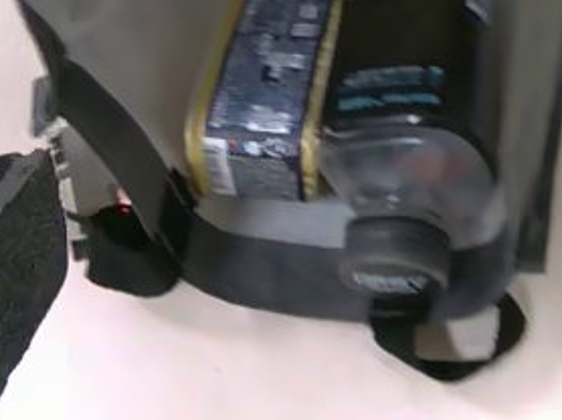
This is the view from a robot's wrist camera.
the black cap near <397, 255> how wide
Answer in a sentence.
The width across the black cap near <397, 255> works out to 0.038 m.

What's the depth of the black cap near <397, 255> in this frame? Answer in a sentence.
The camera is separated from the black cap near <397, 255> by 0.279 m.

